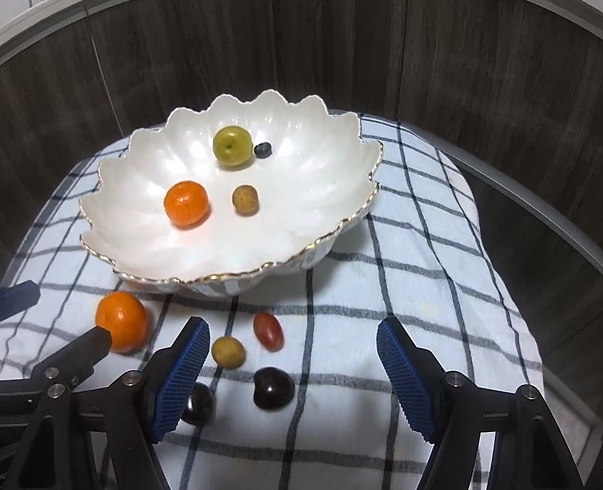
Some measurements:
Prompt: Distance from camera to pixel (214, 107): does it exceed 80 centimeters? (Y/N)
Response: N.

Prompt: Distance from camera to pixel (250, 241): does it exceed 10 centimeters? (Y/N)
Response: Y.

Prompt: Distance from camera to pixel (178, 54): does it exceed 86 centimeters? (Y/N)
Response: N.

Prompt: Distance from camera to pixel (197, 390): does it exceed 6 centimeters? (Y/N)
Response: Y.

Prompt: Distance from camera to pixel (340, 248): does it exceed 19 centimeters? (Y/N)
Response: Y.

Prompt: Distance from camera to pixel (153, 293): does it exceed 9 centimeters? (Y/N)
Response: Y.

